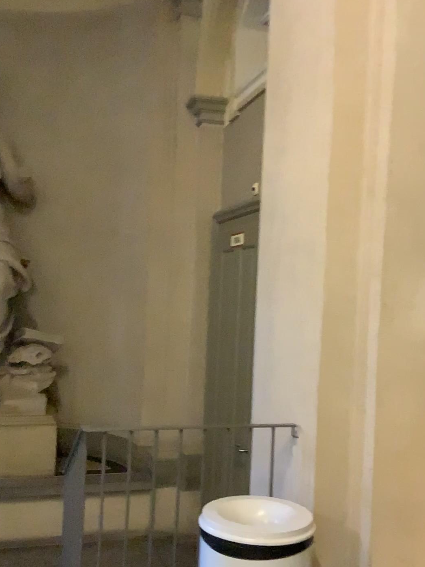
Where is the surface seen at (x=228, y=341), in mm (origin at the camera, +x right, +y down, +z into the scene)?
(121, 425, 4737)

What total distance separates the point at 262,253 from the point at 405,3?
1342mm

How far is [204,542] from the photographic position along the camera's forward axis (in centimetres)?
245

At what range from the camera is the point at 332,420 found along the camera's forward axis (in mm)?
2820

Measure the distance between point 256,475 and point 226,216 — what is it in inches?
89.3

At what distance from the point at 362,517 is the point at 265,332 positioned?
3.56ft

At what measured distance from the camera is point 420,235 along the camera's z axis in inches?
107

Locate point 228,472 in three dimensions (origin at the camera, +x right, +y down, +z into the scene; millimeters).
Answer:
(119, 1366, 4646)

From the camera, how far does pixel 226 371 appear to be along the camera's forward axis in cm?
477

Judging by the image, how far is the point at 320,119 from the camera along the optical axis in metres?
2.91

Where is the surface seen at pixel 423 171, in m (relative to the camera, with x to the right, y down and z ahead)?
(0.89, -0.47, 2.71)

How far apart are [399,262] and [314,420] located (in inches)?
31.2

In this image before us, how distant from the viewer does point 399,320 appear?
2.69 m

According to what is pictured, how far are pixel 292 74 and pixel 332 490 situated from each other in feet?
6.55

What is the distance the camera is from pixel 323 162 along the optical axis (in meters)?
2.86

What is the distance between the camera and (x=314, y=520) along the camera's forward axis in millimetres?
2870

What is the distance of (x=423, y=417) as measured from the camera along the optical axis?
2.71 m
